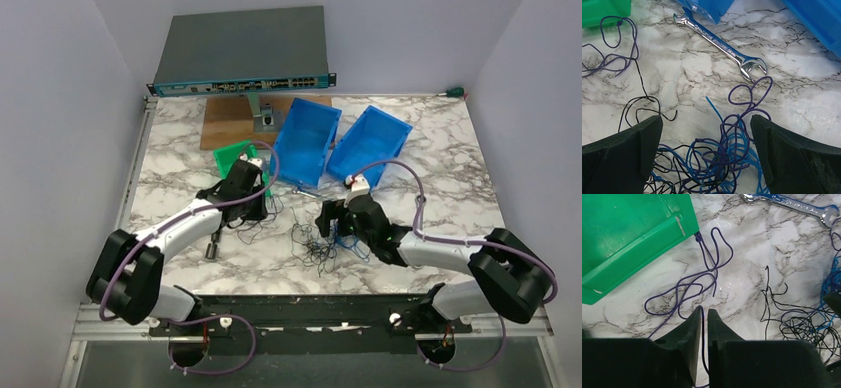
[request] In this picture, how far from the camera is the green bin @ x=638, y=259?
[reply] Approximately 5.3 inches.
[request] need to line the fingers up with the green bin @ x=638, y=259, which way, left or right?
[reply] Left.
